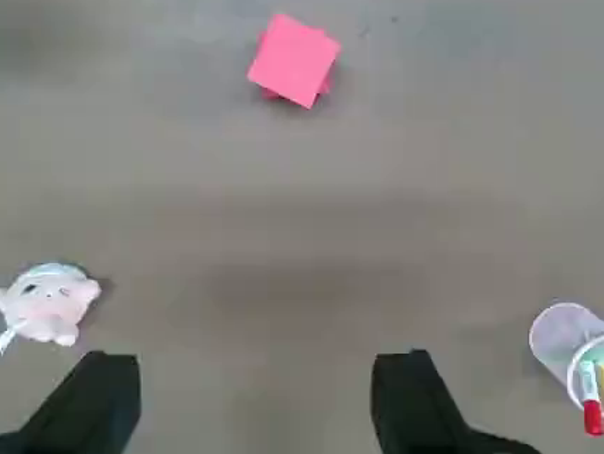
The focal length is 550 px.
- What's the camera's distance to the spot at pixel (573, 164)? In centimetres, please. Roughly is fine. Say it as you would aloud.
- sixty centimetres
- How far is the spot at pixel (224, 440) from where the picture was taken? In centimetres, please. Roughly is fine. Say it as you would aloud.
- sixty-six centimetres
- If I'm looking through this camera, how far away is the spot at pixel (338, 347)? In centimetres, please. Roughly is fine. Say it as you would aloud.
- sixty-four centimetres
- What distance is the spot at pixel (526, 400) from the camera at? In centimetres, please. Roughly is fine. Say it as you would aloud.
- sixty-seven centimetres
